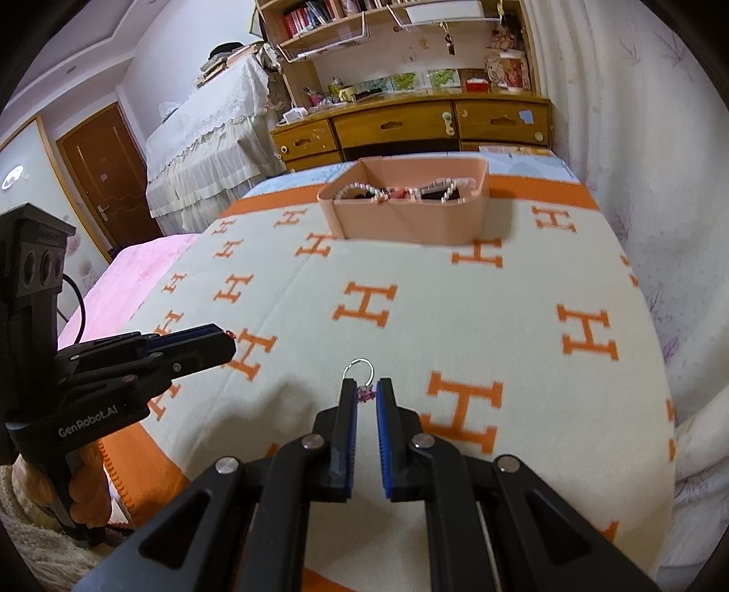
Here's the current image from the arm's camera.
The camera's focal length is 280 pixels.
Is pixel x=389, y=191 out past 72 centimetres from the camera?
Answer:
no
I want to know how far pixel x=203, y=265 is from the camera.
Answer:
37.0 centimetres
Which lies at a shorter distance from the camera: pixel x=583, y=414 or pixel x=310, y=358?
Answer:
pixel x=583, y=414
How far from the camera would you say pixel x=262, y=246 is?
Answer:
34.5 centimetres
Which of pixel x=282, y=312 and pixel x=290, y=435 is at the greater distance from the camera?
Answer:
pixel x=282, y=312
